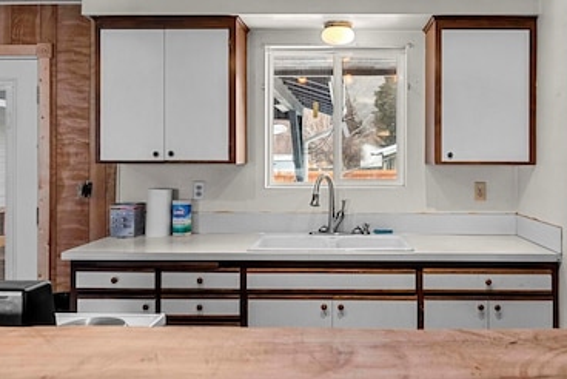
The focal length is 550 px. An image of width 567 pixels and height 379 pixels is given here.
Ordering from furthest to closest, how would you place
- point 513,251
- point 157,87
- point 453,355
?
point 157,87
point 513,251
point 453,355

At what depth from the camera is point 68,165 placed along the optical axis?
3.62 metres

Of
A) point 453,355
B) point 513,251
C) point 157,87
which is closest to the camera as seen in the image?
point 453,355

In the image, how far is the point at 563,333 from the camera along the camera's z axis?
60 cm

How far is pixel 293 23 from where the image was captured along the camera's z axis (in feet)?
10.8

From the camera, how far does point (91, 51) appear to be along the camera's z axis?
3.58 meters

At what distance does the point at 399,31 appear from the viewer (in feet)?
11.0

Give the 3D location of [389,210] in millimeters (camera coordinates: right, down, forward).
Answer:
(663, 128, 3401)

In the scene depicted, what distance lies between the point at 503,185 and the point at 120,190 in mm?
2371

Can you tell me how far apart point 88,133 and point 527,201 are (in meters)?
2.73

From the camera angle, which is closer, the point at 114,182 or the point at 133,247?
the point at 133,247

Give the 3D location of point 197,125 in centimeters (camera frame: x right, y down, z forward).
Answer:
(-47, -36, 313)

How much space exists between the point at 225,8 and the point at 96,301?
1696 millimetres

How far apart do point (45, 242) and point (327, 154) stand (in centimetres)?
186

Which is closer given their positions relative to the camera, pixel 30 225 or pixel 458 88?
pixel 458 88

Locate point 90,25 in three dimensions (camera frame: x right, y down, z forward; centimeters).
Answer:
(-123, -105, 358)

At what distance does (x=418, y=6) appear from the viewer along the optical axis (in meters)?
2.97

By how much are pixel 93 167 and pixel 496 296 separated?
2.53 metres

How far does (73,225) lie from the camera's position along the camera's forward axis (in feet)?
11.9

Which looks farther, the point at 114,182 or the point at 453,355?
the point at 114,182

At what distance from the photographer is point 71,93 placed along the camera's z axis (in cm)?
361

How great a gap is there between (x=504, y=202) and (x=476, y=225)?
0.22m

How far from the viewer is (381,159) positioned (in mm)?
3460
